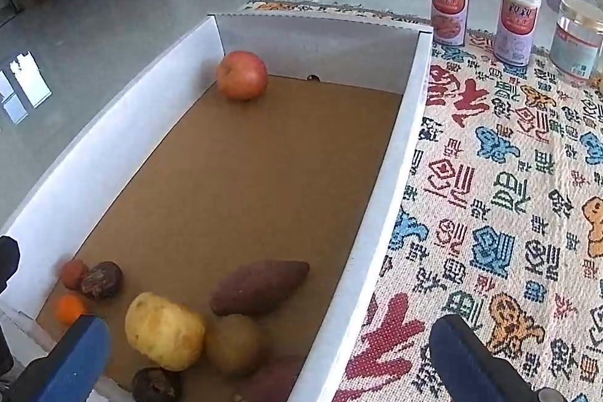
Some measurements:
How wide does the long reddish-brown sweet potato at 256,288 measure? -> Something like 64 mm.
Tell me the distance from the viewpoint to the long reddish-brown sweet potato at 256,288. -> About 297 mm from the camera.
